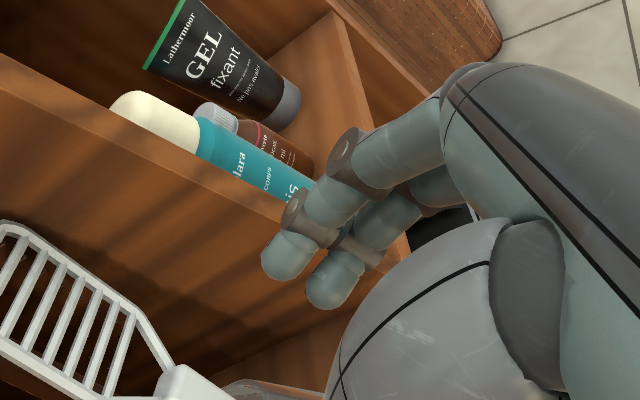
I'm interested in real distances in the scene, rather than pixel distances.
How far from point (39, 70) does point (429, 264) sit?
1.663 ft

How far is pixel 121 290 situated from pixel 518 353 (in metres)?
0.263

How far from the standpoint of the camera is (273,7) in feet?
1.632

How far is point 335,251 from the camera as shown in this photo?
0.218 metres

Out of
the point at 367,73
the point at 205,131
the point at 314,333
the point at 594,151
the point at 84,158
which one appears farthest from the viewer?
the point at 367,73

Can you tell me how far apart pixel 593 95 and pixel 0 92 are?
17.4 cm

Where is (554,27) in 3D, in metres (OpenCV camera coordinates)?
(0.571, -0.420, 1.429)

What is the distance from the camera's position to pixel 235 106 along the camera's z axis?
1.512ft

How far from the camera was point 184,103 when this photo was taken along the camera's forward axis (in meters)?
0.572

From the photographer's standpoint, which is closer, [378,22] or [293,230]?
[293,230]

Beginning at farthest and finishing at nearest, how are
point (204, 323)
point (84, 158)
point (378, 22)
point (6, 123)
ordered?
point (378, 22) > point (204, 323) > point (84, 158) > point (6, 123)

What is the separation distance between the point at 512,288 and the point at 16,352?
0.193 meters

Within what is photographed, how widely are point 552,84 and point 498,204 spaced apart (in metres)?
0.028

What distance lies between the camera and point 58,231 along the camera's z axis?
0.842ft

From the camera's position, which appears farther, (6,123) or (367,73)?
(367,73)

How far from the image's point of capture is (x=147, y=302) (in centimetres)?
32.6

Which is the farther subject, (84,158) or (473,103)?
(84,158)

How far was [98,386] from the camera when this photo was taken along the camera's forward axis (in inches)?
10.92

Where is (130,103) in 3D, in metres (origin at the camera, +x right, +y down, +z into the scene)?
(-0.092, -0.047, 0.284)

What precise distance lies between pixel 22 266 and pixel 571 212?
26.1 centimetres

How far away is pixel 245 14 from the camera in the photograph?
1.635 feet

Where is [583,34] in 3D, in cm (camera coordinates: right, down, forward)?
(61.6, -38.7, 137.3)

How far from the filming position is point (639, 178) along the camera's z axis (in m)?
0.079
